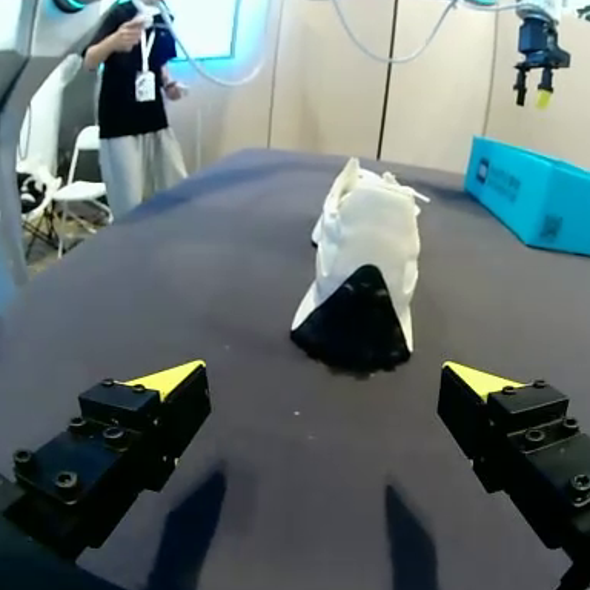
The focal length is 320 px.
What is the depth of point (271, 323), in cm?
25.2
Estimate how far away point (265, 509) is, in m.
0.119
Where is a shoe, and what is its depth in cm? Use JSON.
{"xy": [354, 324], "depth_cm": 20.6}
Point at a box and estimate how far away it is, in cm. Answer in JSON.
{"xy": [555, 203], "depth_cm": 42.5}
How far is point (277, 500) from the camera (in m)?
0.125
